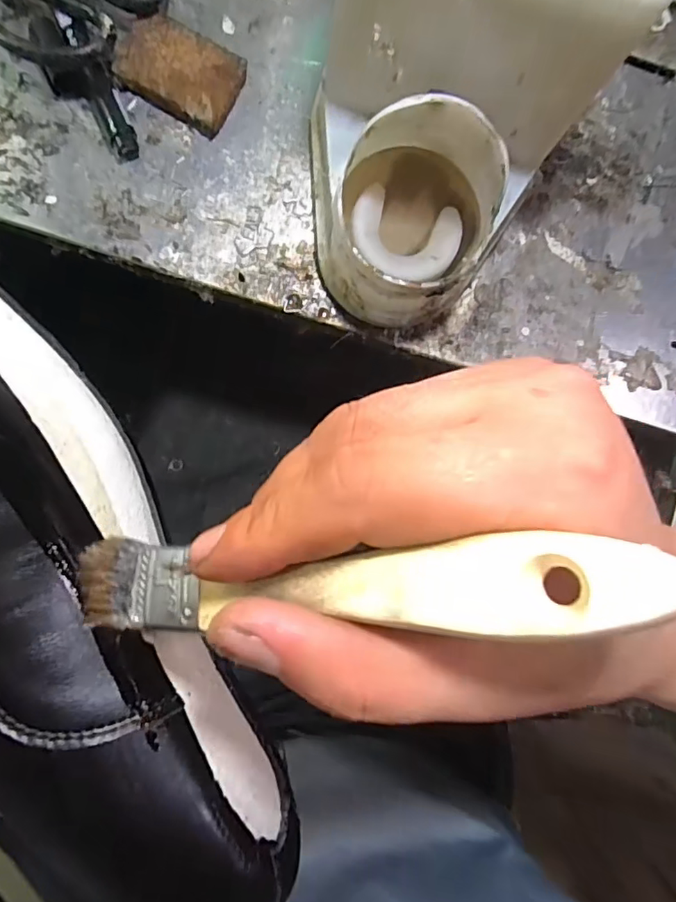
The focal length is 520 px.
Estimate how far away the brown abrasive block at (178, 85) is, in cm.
32.4
